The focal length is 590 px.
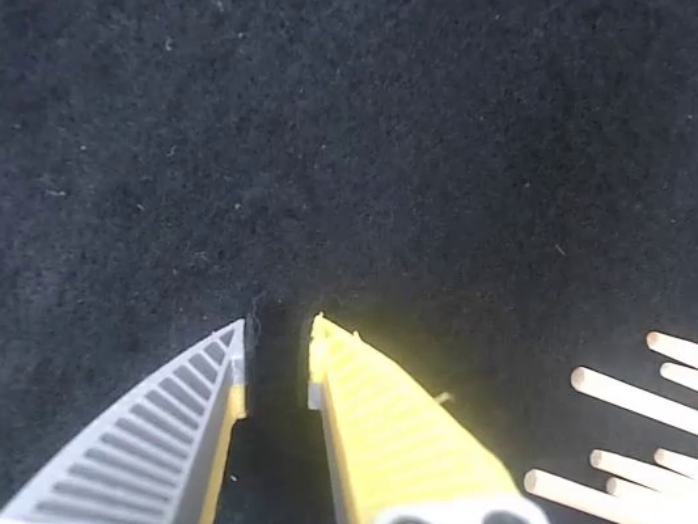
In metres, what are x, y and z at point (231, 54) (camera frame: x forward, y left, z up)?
(0.124, 0.025, 0.044)

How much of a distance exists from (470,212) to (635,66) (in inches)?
2.03

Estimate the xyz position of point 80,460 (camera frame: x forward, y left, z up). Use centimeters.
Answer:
(8.8, 4.0, -3.0)

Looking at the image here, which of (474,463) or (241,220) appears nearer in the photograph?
(474,463)

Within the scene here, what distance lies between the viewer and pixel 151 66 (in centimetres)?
12.2

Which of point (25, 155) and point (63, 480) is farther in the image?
point (25, 155)

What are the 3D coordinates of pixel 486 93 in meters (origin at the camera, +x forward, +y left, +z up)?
(0.136, -0.031, 0.038)

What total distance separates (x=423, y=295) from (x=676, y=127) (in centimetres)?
7.2

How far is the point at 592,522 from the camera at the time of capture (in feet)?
0.50

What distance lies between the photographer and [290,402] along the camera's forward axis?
0.440ft

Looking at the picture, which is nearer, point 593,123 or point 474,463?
point 474,463

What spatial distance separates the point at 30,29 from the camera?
0.12m

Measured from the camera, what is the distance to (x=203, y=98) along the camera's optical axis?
0.407ft

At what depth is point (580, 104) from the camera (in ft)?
0.46

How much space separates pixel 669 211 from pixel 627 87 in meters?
0.03

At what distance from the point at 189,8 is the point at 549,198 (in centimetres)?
9.0

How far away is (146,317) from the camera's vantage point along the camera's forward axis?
4.96 inches

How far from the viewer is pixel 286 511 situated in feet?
0.45

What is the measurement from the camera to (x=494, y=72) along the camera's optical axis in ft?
0.45

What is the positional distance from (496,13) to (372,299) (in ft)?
0.23

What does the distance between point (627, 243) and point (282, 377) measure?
87 millimetres
